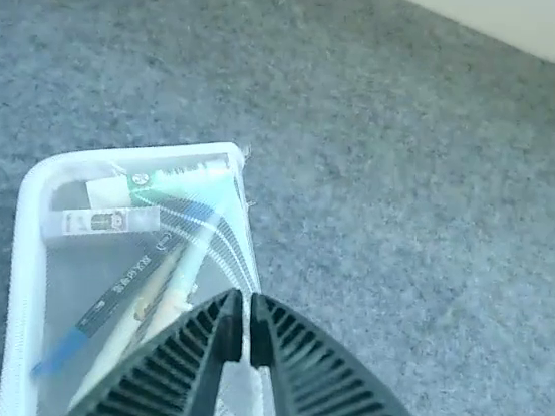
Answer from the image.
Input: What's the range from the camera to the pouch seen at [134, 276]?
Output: 23 cm.
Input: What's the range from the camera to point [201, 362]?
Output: 10 cm.
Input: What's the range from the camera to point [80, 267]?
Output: 23 cm.
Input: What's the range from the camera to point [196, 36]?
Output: 36 cm.
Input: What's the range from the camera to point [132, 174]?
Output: 26 cm.
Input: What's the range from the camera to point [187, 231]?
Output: 25 cm.
